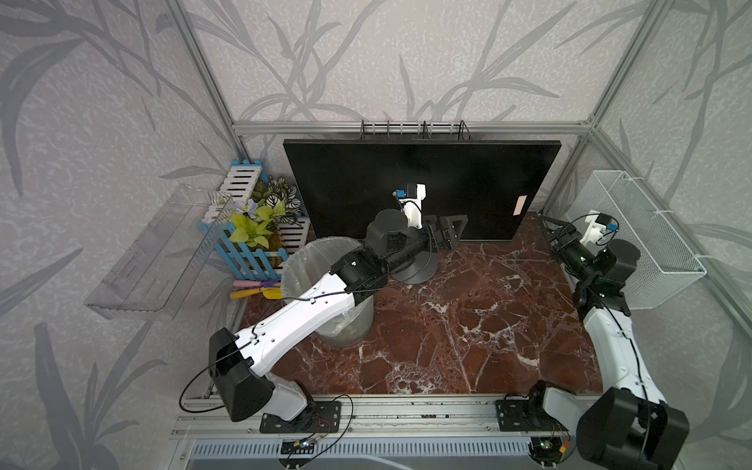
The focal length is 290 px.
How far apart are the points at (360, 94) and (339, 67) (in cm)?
9.6
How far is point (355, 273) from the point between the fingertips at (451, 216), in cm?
26.7
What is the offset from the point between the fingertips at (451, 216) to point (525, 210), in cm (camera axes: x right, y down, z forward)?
23.4, -2.5, 15.1
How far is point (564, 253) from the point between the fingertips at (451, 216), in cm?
28.0
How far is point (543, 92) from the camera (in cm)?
89.8
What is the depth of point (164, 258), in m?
0.717
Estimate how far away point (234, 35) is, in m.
0.776
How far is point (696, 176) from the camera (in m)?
0.653
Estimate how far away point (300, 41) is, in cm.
79.3
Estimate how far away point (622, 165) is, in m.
0.825
